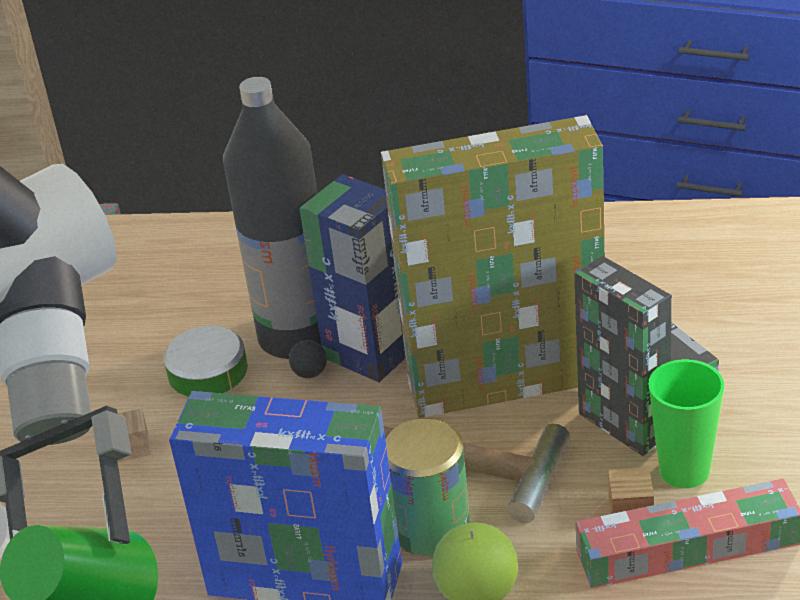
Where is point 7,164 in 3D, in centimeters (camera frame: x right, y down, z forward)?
(-62.0, -21.4, 253.9)

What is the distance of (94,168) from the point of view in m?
3.74

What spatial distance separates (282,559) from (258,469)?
0.11 metres

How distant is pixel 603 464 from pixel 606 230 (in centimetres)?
37.9

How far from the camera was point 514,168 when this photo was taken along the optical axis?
1452 millimetres

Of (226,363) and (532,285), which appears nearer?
(532,285)

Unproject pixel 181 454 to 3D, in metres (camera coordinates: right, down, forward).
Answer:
(-0.183, 0.129, 1.344)

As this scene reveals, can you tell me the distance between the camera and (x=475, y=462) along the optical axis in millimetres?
1532

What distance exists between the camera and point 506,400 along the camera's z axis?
5.322 ft

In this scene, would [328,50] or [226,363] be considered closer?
[226,363]

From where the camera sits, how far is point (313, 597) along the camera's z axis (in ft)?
4.68

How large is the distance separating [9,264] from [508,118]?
8.596ft

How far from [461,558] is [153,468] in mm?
372

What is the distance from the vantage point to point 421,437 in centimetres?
143.4

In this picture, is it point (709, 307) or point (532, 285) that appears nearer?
point (532, 285)

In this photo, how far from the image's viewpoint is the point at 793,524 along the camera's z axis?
1420 mm

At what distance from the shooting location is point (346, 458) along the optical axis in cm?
130.4
